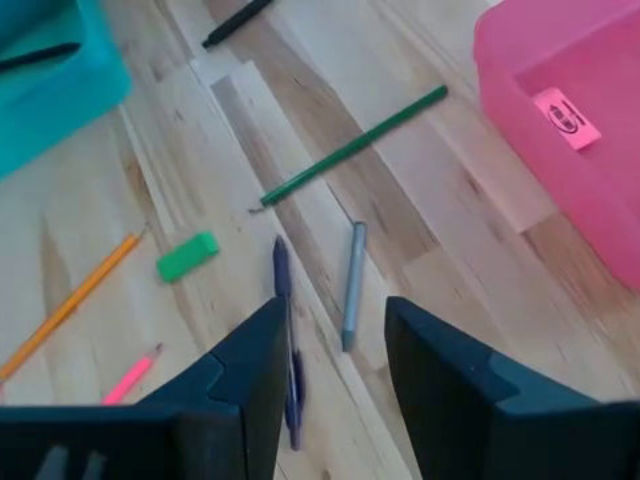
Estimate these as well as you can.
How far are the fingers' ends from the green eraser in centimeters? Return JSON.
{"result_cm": 24.2}
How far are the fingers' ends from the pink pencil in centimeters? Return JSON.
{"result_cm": 25.8}
